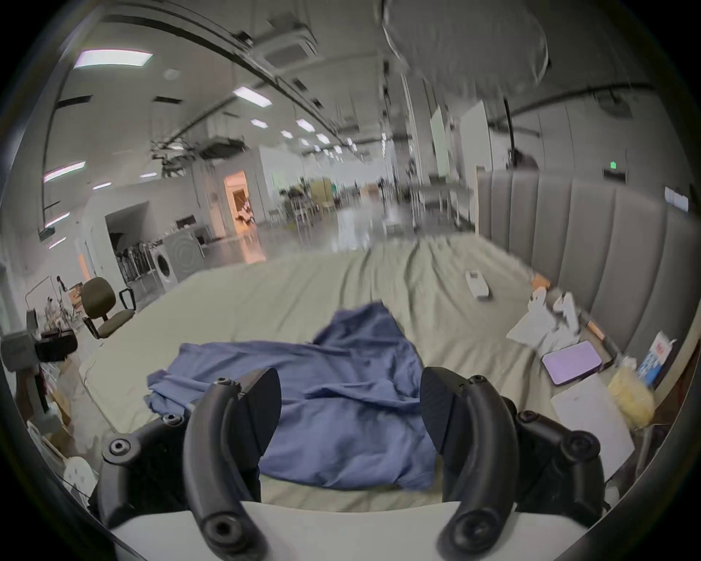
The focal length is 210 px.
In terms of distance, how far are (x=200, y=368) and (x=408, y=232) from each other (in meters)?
3.23

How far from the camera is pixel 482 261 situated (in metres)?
0.70

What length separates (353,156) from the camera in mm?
6879

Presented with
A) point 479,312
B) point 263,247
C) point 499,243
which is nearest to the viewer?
point 479,312

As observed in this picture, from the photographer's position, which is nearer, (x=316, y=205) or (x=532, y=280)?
(x=532, y=280)

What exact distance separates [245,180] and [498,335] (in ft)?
27.18

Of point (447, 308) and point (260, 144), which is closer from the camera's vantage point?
point (447, 308)

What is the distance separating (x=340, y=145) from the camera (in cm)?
671.4

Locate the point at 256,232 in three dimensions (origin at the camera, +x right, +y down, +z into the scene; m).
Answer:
(-3.106, -1.601, 6.264)

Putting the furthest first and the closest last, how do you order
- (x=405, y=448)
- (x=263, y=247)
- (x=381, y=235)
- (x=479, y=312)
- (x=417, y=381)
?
(x=263, y=247)
(x=381, y=235)
(x=479, y=312)
(x=417, y=381)
(x=405, y=448)

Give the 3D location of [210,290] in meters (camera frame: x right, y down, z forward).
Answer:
(-0.729, 0.049, 0.915)

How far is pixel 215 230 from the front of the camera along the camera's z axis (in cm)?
672.0

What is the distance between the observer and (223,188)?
655.4 centimetres

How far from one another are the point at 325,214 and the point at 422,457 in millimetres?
6665

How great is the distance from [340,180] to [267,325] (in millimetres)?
7730

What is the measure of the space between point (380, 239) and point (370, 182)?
5.09m

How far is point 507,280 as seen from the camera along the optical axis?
55.5 cm

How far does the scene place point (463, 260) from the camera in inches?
29.25

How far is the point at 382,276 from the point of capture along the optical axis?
2.413 ft

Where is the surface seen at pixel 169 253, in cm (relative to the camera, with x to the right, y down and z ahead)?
(-235.4, -35.1, 199.6)

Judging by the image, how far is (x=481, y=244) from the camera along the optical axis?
854 millimetres

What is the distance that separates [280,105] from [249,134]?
1653mm

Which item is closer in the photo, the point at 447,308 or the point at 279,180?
the point at 447,308
